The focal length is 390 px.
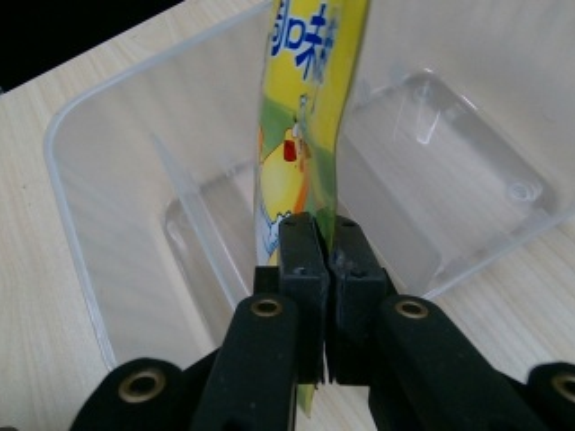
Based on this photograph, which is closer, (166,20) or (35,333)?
(35,333)

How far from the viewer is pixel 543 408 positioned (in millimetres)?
54

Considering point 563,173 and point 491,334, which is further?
point 563,173

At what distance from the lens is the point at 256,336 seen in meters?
0.06

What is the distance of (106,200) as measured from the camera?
0.19m

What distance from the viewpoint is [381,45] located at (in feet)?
0.79

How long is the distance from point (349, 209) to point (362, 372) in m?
0.16

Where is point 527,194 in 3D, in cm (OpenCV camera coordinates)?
(13.7, -1.2, 22.6)

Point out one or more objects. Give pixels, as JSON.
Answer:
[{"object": "clear plastic bin", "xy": [101, 180]}, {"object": "pouch", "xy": [304, 135]}]

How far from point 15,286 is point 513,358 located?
0.926 ft

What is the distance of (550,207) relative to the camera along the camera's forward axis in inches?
8.73

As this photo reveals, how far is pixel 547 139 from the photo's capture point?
0.23 m

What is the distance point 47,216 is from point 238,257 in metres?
0.14

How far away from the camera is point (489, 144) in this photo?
24.3 cm

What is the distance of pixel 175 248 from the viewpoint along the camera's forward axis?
235 millimetres

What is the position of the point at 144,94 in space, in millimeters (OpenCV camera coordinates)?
(-68, -58, 184)

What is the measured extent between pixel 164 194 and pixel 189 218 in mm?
21
